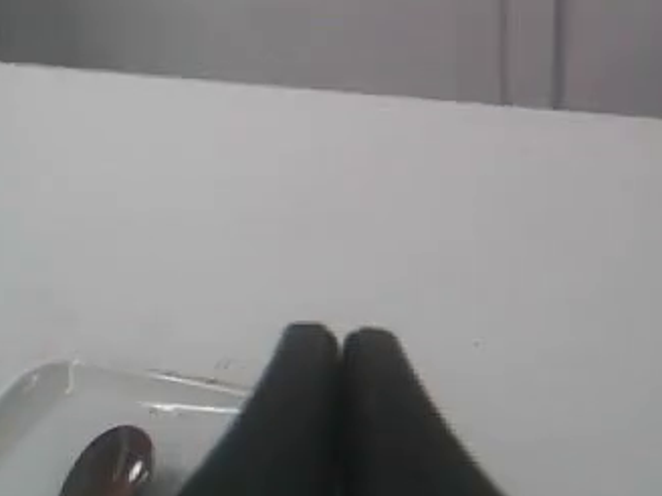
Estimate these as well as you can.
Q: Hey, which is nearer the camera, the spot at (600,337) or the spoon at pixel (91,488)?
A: Looks like the spoon at pixel (91,488).
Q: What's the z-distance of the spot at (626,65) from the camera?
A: The spot at (626,65) sits about 118.7 cm away.
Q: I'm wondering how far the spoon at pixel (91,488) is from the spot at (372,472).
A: Roughly 42.0 cm.
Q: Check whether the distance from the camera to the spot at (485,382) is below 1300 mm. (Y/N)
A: Y.
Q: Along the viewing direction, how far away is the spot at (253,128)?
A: Estimated at 82.4 cm.
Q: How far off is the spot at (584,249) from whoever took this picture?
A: It's 62.8 cm away.
